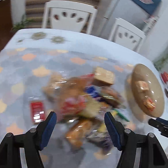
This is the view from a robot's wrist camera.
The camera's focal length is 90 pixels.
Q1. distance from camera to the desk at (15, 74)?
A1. Its depth is about 0.237 m.

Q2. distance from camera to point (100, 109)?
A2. Its depth is about 0.210 m.

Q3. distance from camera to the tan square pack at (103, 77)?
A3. Its depth is about 0.295 m.

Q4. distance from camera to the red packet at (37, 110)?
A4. Its depth is about 0.208 m.

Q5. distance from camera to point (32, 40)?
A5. Its depth is about 0.351 m.

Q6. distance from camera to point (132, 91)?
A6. Its depth is about 0.314 m.

